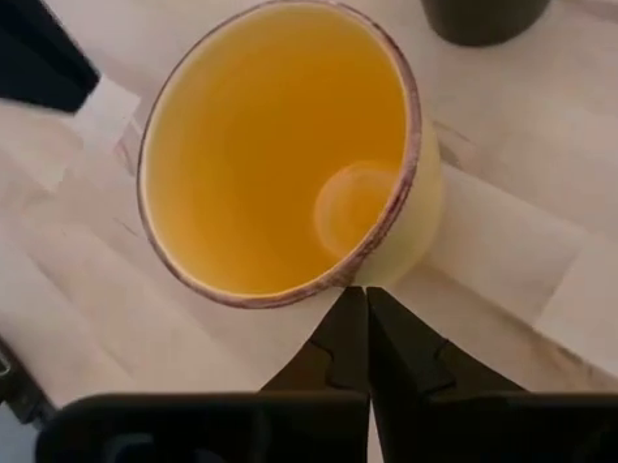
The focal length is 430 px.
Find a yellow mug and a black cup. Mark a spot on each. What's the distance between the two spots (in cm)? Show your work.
Yellow mug: at (288, 175), depth ~ 18.8 cm
Black cup: at (473, 18), depth ~ 18.1 cm
Offset in the image plane ~ 10.4 cm
Depth offset = 18.8 - 18.1 = 0.7 cm
Distance = sqrt(offset in the image plane**2 + depth offset**2) = sqrt(10.4**2 + 0.7**2) = 10.4 cm
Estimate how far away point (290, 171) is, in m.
0.187
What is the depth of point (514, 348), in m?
0.172
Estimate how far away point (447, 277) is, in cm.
18.7
